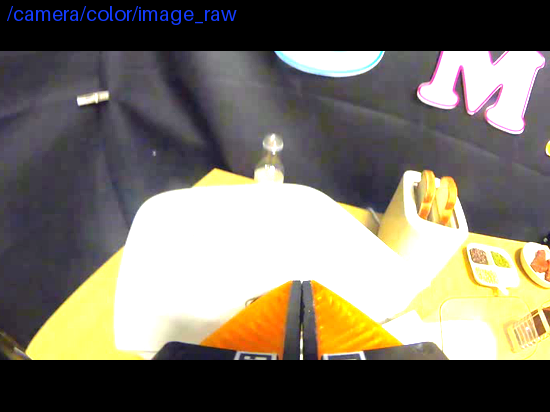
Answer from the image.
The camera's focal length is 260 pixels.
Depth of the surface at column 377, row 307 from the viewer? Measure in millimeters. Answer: Maybe 161 millimetres.
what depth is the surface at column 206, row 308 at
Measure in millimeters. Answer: I'd say 161 millimetres.
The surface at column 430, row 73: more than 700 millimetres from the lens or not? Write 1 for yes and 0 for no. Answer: 0
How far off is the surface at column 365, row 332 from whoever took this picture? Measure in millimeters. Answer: Maybe 92 millimetres.
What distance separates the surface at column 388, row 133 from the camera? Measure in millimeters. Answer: The surface at column 388, row 133 sits about 510 millimetres away.
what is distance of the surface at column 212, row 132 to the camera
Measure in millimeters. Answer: 618 millimetres or so.
